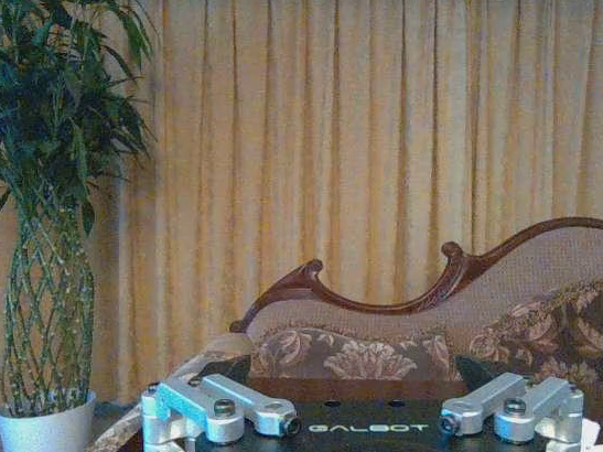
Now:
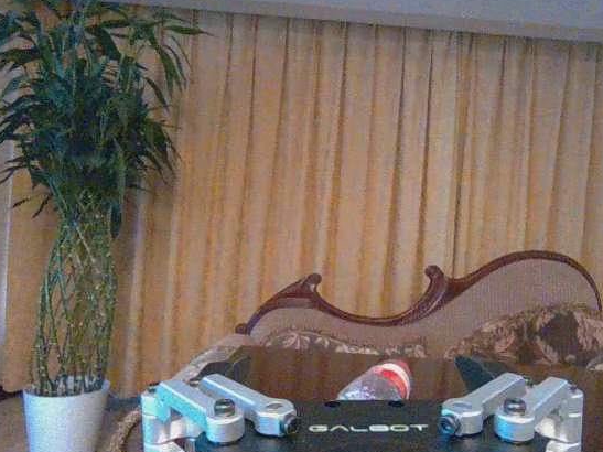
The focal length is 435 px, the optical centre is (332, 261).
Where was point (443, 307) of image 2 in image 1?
[465, 289]
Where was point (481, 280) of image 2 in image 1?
[507, 256]
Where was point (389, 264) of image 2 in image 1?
[400, 242]
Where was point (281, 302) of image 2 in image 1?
[280, 294]
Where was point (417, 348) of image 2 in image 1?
[436, 340]
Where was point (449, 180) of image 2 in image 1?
[463, 143]
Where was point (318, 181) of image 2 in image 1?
[314, 154]
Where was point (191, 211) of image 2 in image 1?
[176, 197]
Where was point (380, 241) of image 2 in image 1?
[389, 218]
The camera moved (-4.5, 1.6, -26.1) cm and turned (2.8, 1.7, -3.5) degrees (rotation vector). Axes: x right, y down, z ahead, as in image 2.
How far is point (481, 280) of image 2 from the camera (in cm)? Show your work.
Same point in image 1: (507, 256)
Lens distortion: small
With the camera's turn undone = (507, 256) rotated by (-2.8, -1.7, 3.5) degrees = (492, 287)
Parallax in x = 492 - 481 = 11 px
Pixels from centre = 492 - 332 = 160 px
Depth = (focal length × move right - pixels from centre × move ahead) / parallax = (435 × (-4.5) - 160 × (-26.1)) / 11 = (-1957.5 - (-4176)) / 11 = 2218.5 / 11 = 201.7 cm
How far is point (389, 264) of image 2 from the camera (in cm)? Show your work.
Same point in image 1: (400, 242)
Lens distortion: small
With the camera's turn undone = (400, 242) rotated by (-2.8, -1.7, 3.5) degrees = (387, 267)
Parallax in y = 267 - 264 = 3 px, too small to triangulate
Estimated depth ≈ 255.2 cm
